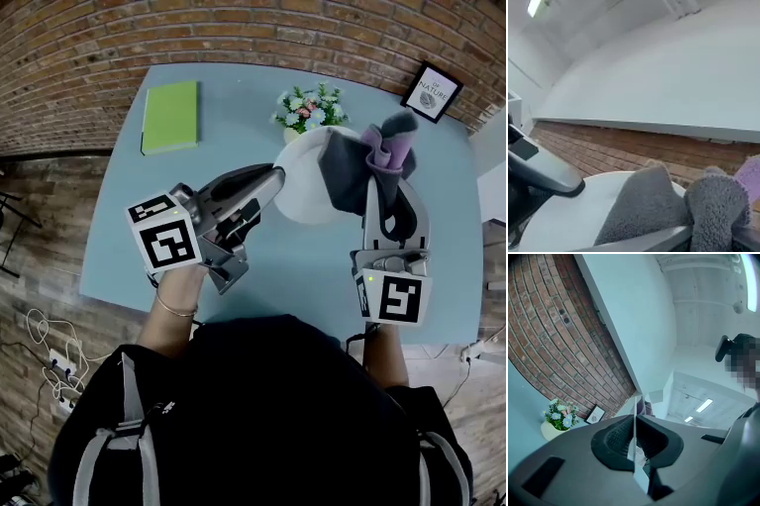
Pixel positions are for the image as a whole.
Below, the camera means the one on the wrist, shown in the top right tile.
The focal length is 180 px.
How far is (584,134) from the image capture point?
6.060ft

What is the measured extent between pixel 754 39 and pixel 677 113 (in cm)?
62.7

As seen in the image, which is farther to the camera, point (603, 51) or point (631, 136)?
point (603, 51)

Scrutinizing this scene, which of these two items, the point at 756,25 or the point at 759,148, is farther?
the point at 756,25

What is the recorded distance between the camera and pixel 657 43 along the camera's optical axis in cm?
164.0

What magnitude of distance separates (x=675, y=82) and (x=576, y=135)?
1334 millimetres

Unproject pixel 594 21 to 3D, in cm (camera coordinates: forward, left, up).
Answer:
(314.2, 81.0, 181.4)

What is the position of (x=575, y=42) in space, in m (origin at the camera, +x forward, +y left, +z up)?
(4.011, 1.372, 1.791)

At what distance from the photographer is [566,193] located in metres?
0.167

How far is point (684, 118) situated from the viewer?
0.788 meters

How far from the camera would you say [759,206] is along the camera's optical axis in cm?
46.0

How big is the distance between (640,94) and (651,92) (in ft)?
0.376

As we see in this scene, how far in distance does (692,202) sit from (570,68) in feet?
15.665

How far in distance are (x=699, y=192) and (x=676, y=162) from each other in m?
0.788

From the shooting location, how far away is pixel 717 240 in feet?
0.241

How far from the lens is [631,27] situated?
274.9 centimetres

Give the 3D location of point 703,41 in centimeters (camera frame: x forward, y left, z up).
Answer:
(112.5, -43.8, 60.6)

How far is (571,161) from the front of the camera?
67.87 inches

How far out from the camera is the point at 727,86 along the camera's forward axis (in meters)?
0.716

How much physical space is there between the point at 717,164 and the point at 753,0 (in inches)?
57.44

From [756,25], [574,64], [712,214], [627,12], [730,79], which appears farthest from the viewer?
[574,64]

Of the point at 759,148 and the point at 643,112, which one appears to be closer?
the point at 759,148

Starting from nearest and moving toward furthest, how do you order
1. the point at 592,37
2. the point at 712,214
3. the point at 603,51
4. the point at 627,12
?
the point at 712,214, the point at 627,12, the point at 603,51, the point at 592,37
